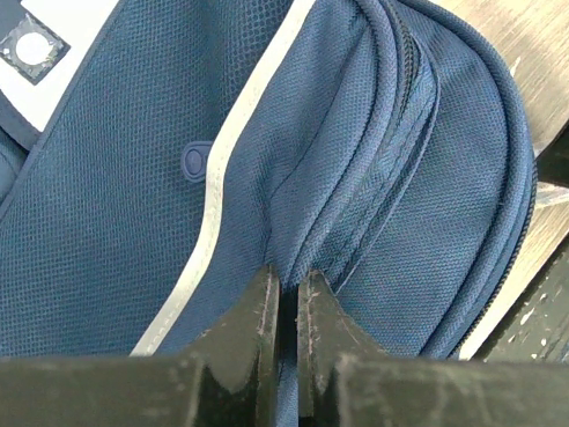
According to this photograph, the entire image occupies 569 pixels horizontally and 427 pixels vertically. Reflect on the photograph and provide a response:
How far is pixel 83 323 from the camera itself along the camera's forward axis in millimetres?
184

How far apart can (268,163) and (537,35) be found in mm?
468

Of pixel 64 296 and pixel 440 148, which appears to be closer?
pixel 440 148

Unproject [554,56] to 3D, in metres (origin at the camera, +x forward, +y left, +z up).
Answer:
(0.503, -0.277, 0.161)

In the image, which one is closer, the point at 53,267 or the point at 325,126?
the point at 325,126

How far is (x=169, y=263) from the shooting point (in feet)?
0.57

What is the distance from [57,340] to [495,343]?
371mm

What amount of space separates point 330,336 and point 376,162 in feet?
0.18

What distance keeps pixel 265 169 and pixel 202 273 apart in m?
0.04

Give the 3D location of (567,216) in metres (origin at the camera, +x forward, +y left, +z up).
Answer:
(0.479, -0.276, -0.003)

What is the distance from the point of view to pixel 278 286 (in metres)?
0.13

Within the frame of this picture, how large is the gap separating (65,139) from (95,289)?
0.06 m

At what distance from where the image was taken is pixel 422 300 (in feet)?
0.46

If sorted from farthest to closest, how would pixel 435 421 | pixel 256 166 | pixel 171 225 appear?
pixel 171 225 → pixel 256 166 → pixel 435 421

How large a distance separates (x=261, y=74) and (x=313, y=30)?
1.9cm

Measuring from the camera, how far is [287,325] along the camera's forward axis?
0.13 m

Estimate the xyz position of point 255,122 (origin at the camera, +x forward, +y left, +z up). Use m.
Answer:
(0.149, 0.009, 0.027)

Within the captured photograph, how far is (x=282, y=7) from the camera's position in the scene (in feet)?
0.48

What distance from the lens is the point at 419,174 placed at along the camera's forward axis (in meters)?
0.14

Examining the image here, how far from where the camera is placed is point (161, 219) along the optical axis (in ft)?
0.58

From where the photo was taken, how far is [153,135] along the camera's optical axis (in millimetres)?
175

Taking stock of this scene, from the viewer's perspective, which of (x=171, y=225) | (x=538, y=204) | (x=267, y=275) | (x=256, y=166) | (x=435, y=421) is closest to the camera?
(x=435, y=421)
